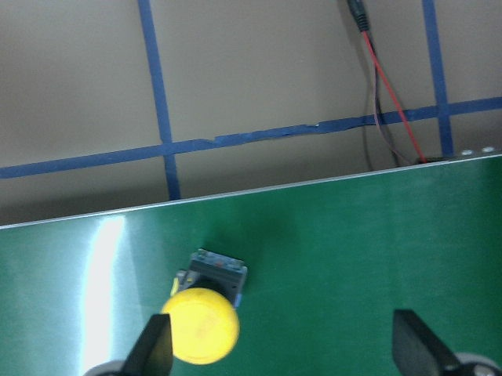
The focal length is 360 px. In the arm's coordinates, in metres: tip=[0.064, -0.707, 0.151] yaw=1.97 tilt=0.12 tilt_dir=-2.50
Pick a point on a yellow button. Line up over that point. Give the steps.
Yellow button: at (205, 321)
Spot straight below the gripper: (274, 273)
Error right in the image ≈ -0.040 m
Error up in the image ≈ -0.015 m
Image right, in the arm's axes = (cos(yaw), sin(yaw)) = (cos(1.97), sin(1.97)) = (-0.389, 0.921)
Image up, in the arm's axes = (-sin(yaw), cos(yaw)) = (-0.921, -0.389)
Move = error right × image right + error up × image up = -0.040 × (-0.389, 0.921) + (-0.015) × (-0.921, -0.389) = (0.029, -0.031) m
New position = tip + move = (0.064, -0.707) + (0.029, -0.031) = (0.093, -0.738) m
Distance to move = √(0.029² + (-0.031)²) = 0.042 m
Lined up before moving (within 0.02 m)? 0.042 ≥ 0.02, so no
